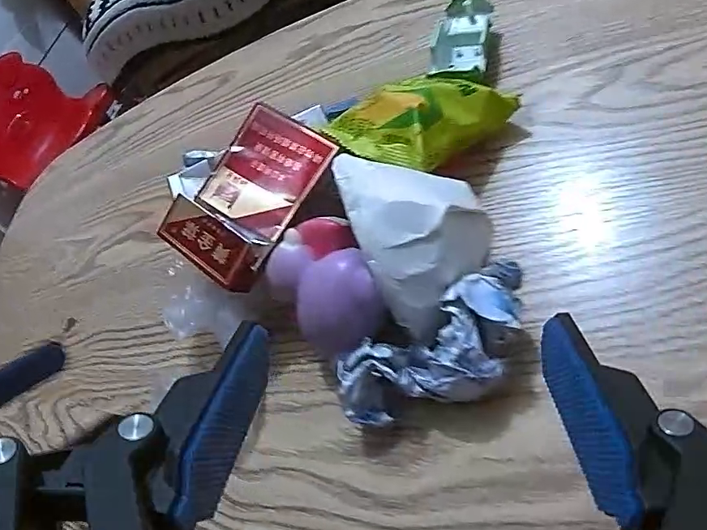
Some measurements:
the box near (x=225, y=229) span	89 mm
range to the box near (x=225, y=229)	231 mm
